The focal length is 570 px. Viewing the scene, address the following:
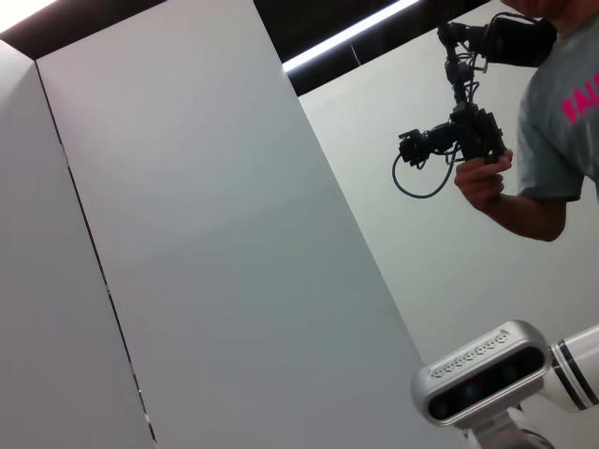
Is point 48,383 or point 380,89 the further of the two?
point 380,89

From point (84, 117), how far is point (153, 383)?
48.8 centimetres

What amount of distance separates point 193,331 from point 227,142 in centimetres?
32.0

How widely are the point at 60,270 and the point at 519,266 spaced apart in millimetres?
2128

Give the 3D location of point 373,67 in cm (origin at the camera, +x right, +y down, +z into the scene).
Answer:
(43.0, -85.1, 305.8)

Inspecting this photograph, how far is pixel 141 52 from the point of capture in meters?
1.034

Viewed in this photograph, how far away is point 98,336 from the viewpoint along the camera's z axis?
2.965 feet

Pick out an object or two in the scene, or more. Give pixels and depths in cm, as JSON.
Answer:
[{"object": "wall panel", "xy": [235, 235], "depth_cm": 93.7}]

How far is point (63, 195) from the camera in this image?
97.9 cm

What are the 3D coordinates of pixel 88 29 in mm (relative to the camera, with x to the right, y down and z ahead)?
(-1129, -1091, 3176)

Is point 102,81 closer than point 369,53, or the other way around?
point 102,81

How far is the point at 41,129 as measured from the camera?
99.9 cm

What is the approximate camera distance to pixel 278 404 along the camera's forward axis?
0.866 metres

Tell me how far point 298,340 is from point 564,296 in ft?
6.329

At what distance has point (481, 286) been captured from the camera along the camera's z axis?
254.8 cm

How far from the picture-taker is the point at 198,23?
40.22 inches

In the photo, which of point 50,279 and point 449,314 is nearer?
point 50,279

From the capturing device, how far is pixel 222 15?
1.016 metres
